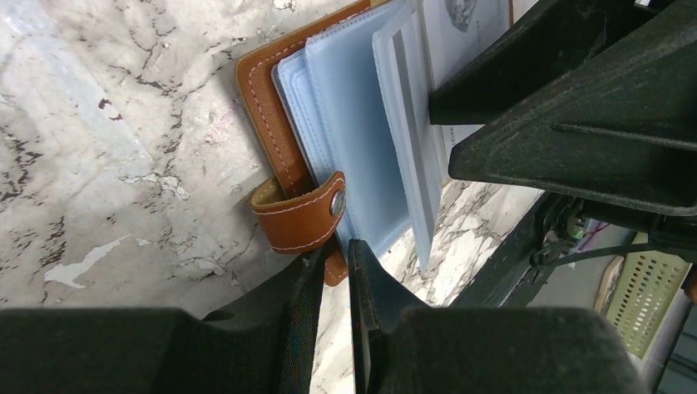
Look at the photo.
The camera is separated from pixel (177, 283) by 12 cm.
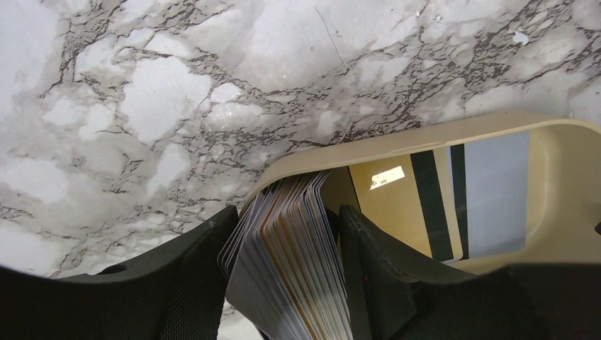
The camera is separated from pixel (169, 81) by 17 cm.
